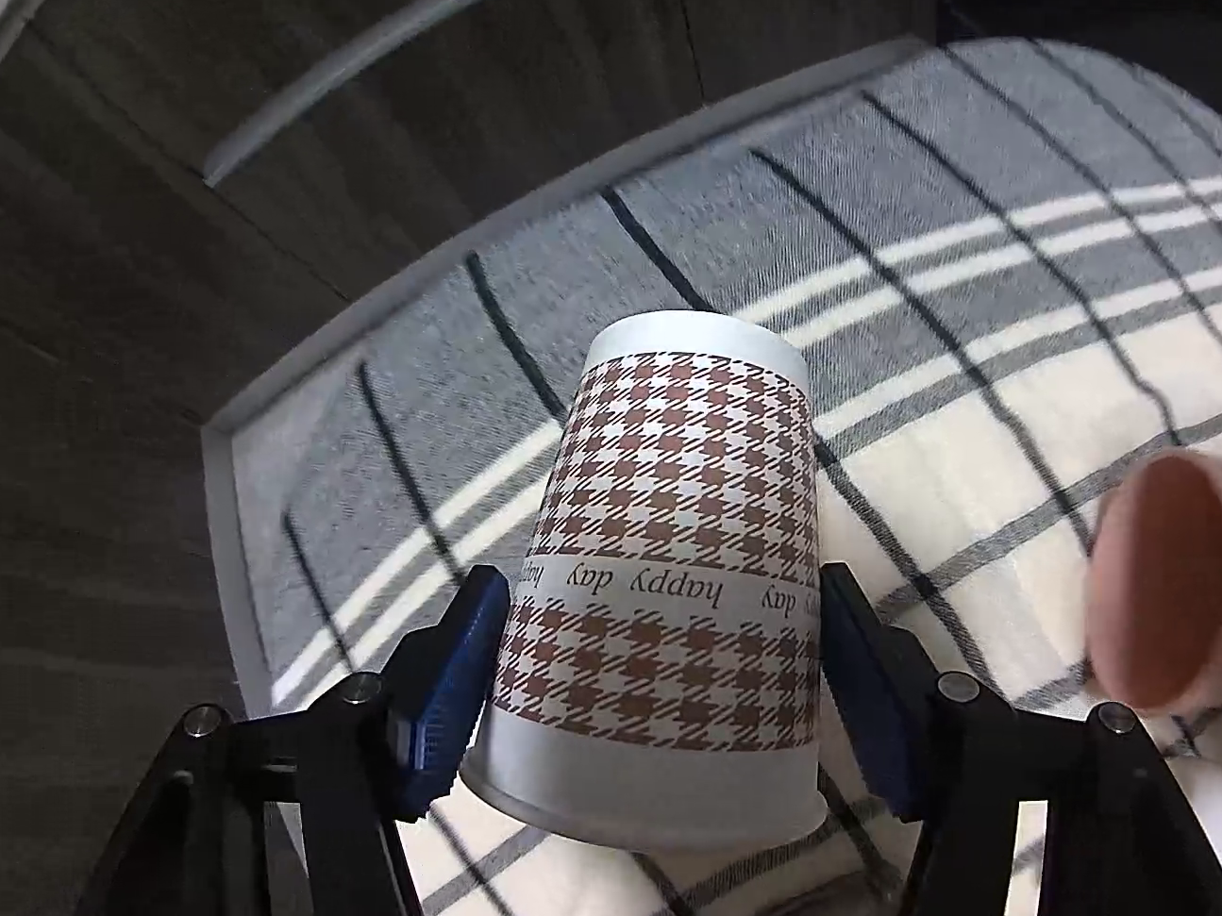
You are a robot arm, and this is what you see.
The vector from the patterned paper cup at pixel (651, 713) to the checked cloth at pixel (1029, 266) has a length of 20.4 cm.
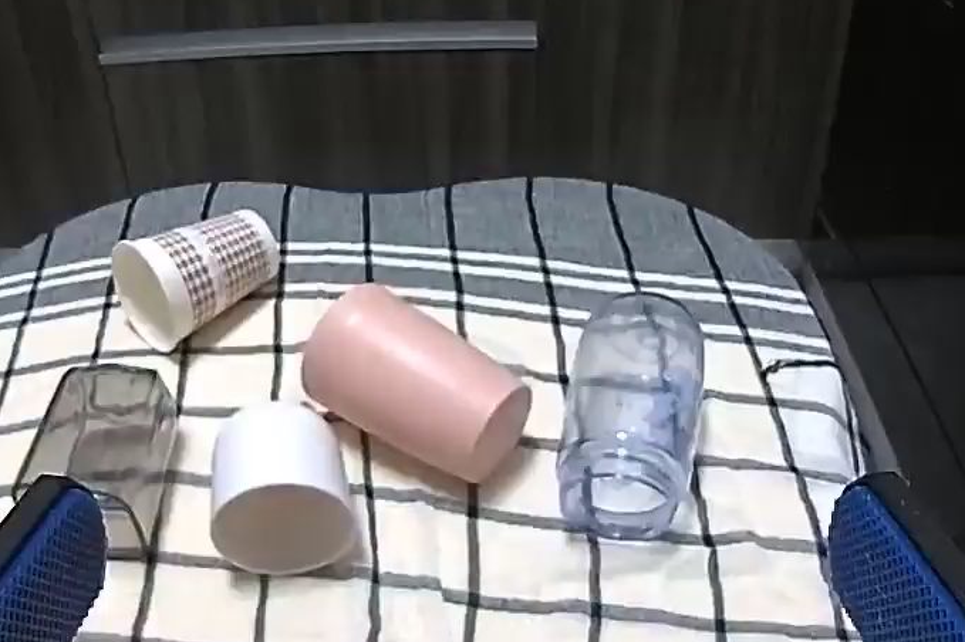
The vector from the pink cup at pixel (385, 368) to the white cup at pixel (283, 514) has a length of 9.5 cm.
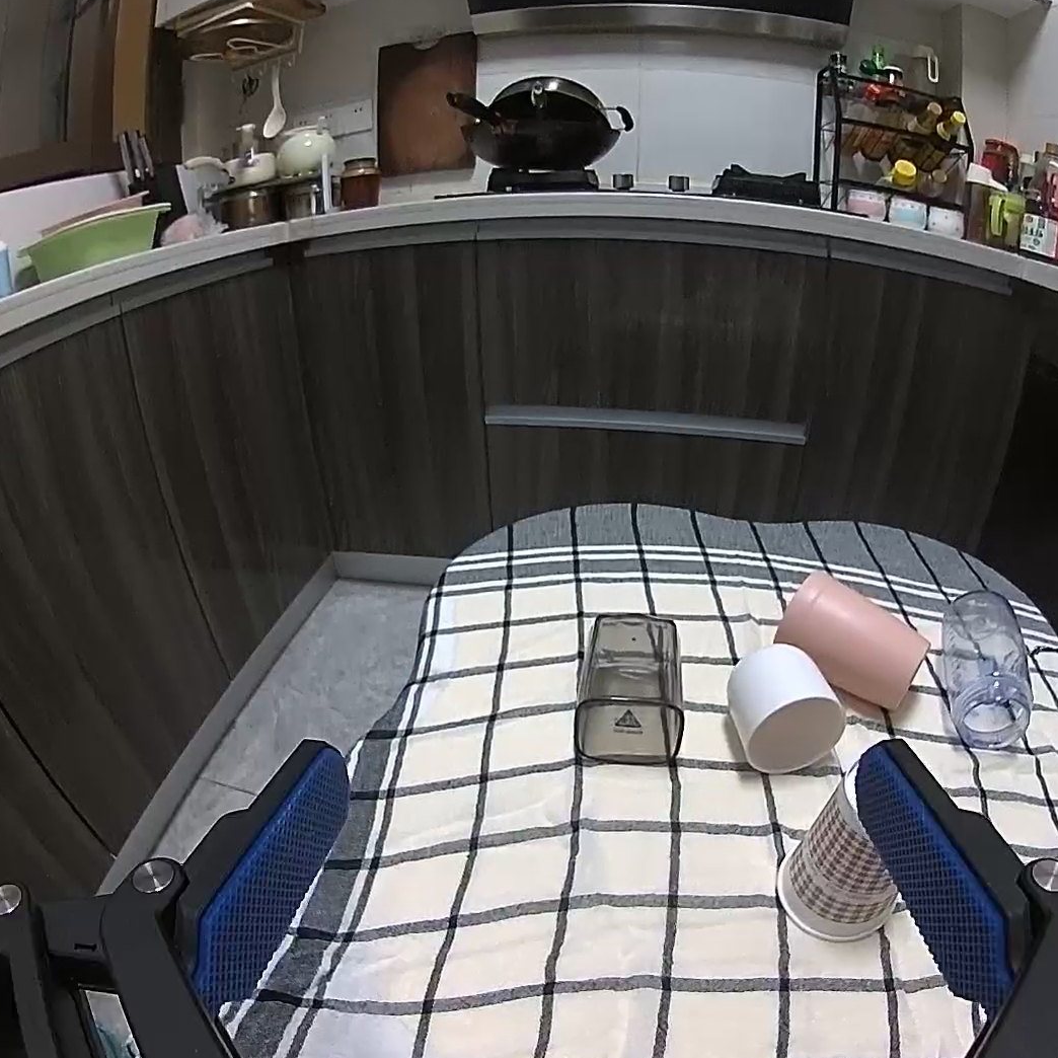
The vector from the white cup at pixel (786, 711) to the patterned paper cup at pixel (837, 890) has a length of 11.7 cm.
